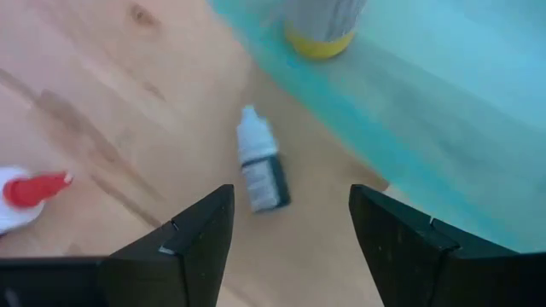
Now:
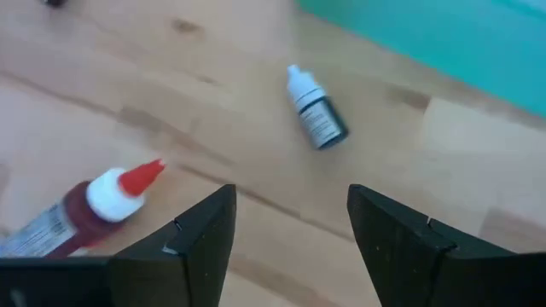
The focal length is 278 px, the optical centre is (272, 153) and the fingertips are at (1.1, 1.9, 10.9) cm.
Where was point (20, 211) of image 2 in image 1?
out of view
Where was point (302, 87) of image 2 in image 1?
[253, 135]
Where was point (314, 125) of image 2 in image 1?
[254, 185]
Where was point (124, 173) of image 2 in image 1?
[17, 180]
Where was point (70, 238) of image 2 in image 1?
out of view
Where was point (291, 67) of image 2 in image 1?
[247, 110]
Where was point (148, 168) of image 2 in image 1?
[49, 181]
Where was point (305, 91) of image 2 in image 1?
[255, 142]
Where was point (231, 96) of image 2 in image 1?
[175, 118]
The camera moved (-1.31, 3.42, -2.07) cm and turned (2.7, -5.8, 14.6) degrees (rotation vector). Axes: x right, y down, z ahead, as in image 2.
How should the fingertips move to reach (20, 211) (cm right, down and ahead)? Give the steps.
In image 1: out of view, so can't triangulate
Estimated depth ≈ 19.4 cm
Right of the camera ≈ -17.8 cm
Down from the camera ≈ 4.1 cm
Offset = (right, down, depth) - fingertips = (-17.8, 4.1, 19.4) - (1.1, 1.9, 10.9) = (-18.9, 2.2, 8.5) cm
If I closed now, would that point be between the fingertips? no
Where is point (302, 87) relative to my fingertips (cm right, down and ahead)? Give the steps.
In image 1: (253, 135)
Lens distortion: small
Without the rotation = (253, 135) rotated by (-2.7, 5.8, -14.6) degrees = (279, 150)
Shift in y = 150 - 87 = 63 px
Pixels from centre = 150 - 153 = -3 px
Depth = (focal length × move down - pixels from centre × move ahead) / shift = (278 × 3.42 - (-3) × (-2.07)) / 63 = (950.76 - 6.21) / 63 = 944.55 / 63 = 15.0 cm
Right of the camera = (x - centre x) × depth / focal length = (302 - 272) × 15.0 / 278 = 1.6 cm
Down from the camera = (y - centre y) × depth / focal length = (87 - 153) × 15.0 / 278 = -3.6 cm
Offset = (right, down, depth) - fingertips = (1.6, -3.6, 15.0) - (1.1, 1.9, 10.9) = (0.5, -5.5, 4.1) cm
If I closed now, would that point be between the fingertips? no
